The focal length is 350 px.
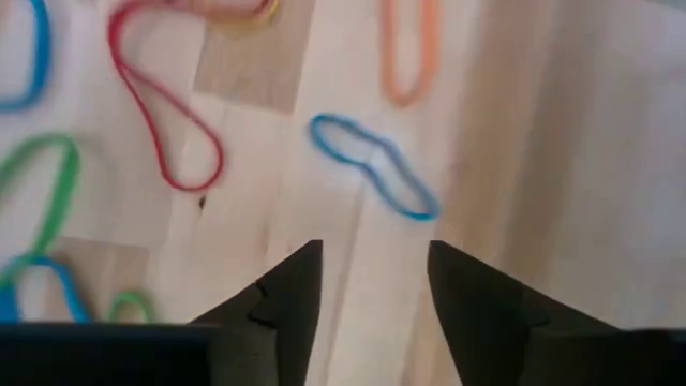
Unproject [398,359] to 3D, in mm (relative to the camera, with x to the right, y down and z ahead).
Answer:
(30, 92, 195)

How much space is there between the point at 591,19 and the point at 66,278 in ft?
1.021

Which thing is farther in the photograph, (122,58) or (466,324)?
(122,58)

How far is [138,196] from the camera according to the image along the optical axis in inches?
6.19

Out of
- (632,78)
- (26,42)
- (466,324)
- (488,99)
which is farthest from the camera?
(632,78)

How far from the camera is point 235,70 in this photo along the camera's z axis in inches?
6.42

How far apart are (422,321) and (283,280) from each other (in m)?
0.144

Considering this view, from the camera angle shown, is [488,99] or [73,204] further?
[488,99]

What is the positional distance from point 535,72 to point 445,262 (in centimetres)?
16.6

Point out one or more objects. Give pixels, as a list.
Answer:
- orange band (408, 48)
- small blue band (373, 166)

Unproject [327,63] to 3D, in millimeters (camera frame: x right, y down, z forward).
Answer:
(-8, -65, 173)

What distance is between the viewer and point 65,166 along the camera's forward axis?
0.150 metres

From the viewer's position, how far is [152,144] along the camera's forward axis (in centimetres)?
15.7

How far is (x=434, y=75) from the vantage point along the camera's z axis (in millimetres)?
187

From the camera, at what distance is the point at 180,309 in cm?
16.5

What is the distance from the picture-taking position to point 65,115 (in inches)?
5.84

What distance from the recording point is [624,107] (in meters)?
0.218

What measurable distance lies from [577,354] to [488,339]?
0.025 metres
